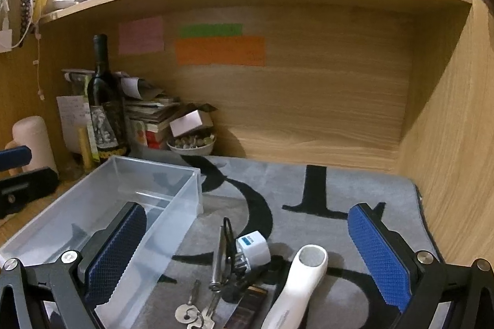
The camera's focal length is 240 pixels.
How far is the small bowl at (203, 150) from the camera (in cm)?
51.9
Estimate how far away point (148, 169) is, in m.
0.36
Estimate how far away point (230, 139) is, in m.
0.58
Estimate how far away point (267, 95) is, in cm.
52.0
